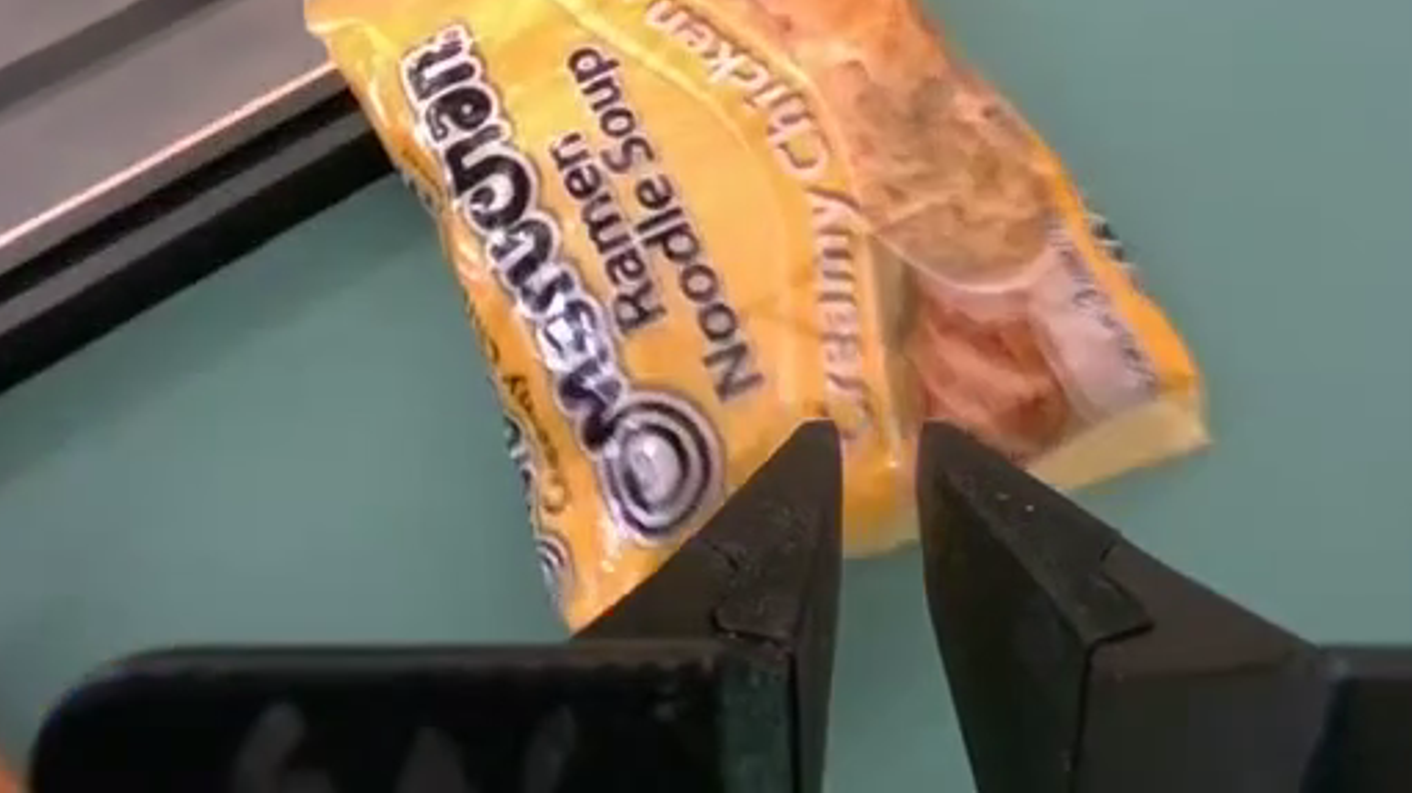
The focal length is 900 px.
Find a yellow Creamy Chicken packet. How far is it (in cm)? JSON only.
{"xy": [750, 214], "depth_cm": 15.1}
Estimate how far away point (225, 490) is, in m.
0.17
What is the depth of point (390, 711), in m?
0.04
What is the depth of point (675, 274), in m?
0.15
